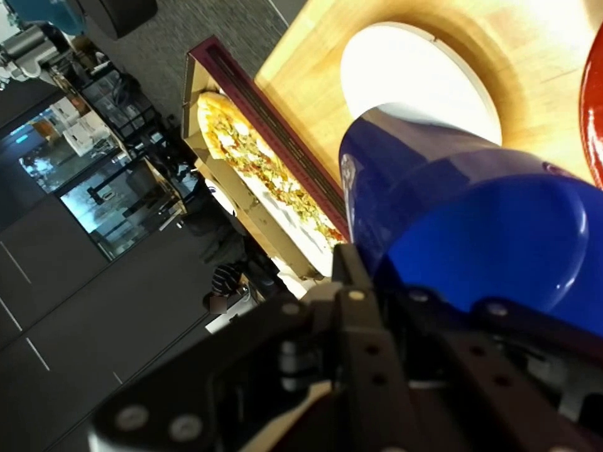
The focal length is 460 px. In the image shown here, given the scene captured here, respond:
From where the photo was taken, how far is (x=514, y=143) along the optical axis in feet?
1.117

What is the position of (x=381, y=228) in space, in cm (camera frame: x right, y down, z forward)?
(2.6, 0.1, 15.0)

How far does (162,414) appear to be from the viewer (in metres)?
0.083

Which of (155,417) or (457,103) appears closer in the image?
(155,417)

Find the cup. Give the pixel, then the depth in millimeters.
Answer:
[492,238], 195 millimeters

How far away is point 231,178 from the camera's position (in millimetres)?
1073

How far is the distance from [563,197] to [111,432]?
16.3cm

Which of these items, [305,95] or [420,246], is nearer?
[420,246]

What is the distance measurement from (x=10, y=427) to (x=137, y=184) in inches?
111.73

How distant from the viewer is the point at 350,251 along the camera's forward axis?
162 millimetres

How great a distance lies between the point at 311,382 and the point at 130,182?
5.592 meters

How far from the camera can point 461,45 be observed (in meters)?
0.316

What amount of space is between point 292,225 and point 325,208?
342mm

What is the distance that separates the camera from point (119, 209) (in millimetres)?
5239

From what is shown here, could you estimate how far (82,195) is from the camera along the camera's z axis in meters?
5.135

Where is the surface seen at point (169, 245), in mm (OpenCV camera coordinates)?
(-1549, 225, 5352)

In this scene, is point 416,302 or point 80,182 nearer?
point 416,302

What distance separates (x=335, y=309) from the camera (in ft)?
0.404
